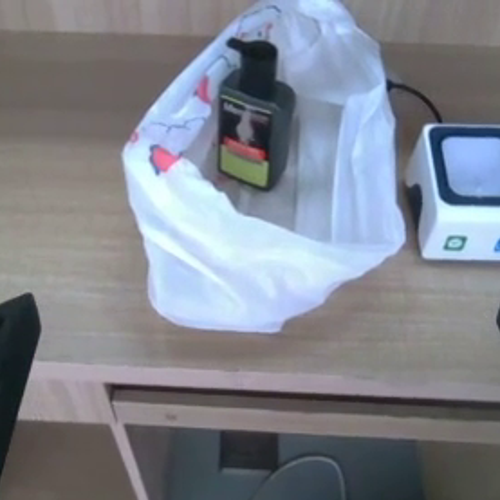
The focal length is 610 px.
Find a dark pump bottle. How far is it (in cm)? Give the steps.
Location: (257, 98)
Endpoints: (245, 183), (265, 41)
Span in pixels = √((265 - 245)² + (183 - 41)²) = 143 px
True span ≈ 13.0 cm
Depth = focal length · true span / span in pixels = 610 · 13.0 / 143 = 55.5 cm
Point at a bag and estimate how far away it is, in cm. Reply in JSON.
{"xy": [253, 251], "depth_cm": 43.9}
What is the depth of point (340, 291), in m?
0.528
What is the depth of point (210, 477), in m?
1.174
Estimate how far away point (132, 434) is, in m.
0.728
